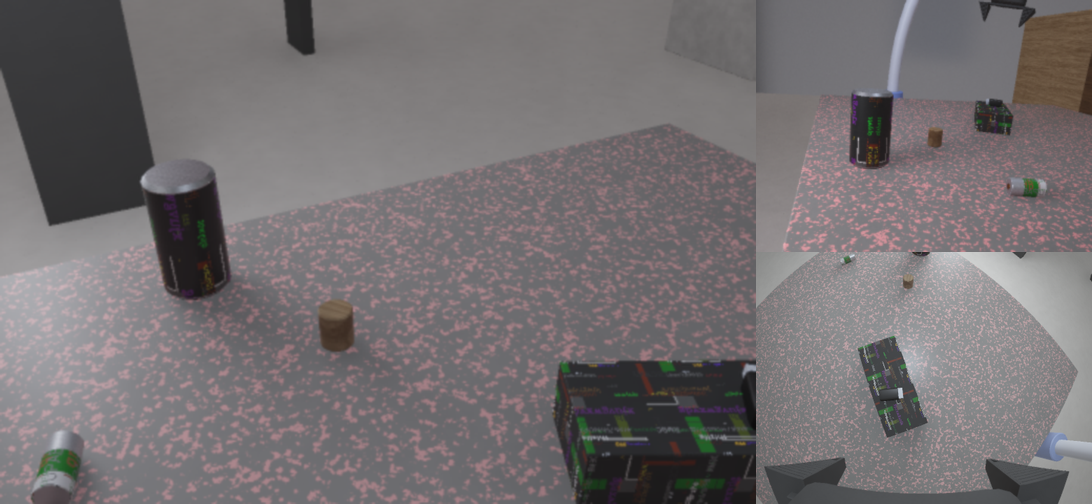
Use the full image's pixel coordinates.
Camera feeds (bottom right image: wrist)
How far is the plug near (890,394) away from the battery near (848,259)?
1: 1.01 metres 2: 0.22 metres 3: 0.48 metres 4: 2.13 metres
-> 3
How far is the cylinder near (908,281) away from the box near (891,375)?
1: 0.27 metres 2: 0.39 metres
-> 1
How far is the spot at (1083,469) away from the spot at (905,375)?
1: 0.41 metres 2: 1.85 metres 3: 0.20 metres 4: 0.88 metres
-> 2
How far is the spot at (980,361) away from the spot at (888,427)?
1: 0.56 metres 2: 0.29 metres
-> 2
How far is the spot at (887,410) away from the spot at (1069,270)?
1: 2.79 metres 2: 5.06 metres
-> 1
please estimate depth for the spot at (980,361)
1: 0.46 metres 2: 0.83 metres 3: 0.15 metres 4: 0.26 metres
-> 1
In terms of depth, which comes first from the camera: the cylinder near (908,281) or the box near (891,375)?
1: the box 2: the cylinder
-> 1
